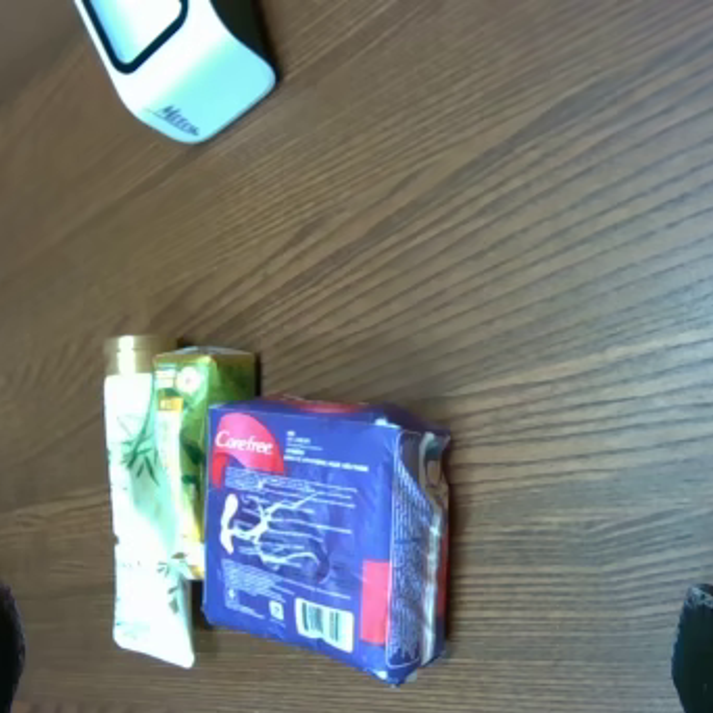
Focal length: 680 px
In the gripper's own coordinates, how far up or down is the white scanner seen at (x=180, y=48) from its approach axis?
up by 8 cm

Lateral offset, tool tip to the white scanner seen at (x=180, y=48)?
left by 10 cm

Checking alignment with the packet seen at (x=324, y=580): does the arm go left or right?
left

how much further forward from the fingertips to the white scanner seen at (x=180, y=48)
36 cm

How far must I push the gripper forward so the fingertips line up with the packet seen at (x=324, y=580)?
17 cm

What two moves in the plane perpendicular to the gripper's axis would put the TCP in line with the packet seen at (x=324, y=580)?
left by 1 cm, down by 15 cm

